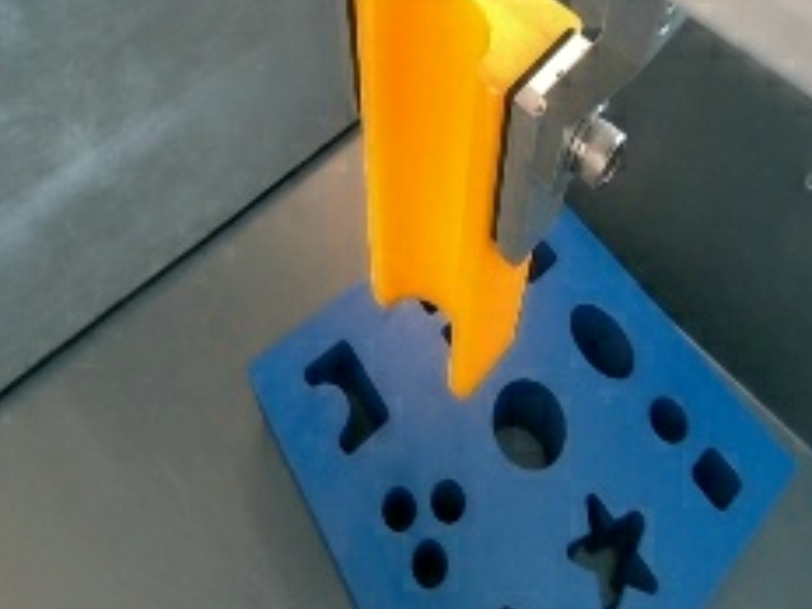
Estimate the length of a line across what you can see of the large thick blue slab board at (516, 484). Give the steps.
Real size ≈ 24.2 cm
Endpoints: (342, 568), (730, 382)
Size in the image = √((730 - 342)² + (568 - 382)²) = 430 px
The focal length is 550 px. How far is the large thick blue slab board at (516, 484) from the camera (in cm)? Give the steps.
Depth = focal length · real size / size in the image = 550 · 24.2 / 430 = 31.0 cm
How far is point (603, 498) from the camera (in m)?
0.29
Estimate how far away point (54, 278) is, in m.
0.38
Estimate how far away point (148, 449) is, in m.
0.35
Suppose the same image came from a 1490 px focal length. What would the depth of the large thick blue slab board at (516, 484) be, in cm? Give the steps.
Depth = focal length · real size / size in the image = 1490 · 24.2 / 430 = 83.9 cm
